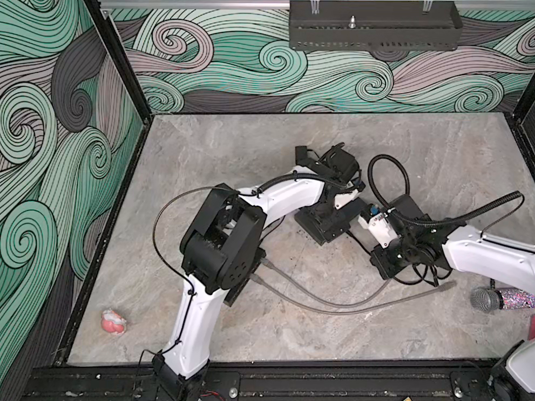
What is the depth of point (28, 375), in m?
0.77
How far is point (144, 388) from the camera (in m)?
0.75
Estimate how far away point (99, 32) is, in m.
1.03
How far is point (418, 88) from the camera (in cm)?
123.3
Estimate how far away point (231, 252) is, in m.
0.54
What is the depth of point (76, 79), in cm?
93.3
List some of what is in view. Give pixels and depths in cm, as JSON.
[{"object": "upper grey ethernet cable", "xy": [302, 287], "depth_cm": 88.6}, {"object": "black base rail", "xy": [218, 391], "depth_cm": 75.4}]
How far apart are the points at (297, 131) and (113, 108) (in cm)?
52.8
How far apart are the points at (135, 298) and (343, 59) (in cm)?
80.7
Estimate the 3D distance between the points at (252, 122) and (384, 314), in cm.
67.8
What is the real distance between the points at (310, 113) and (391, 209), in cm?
61.7
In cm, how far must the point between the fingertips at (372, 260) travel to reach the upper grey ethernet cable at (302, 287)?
16.9
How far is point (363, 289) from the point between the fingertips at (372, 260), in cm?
6.6
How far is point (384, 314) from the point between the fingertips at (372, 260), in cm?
11.5
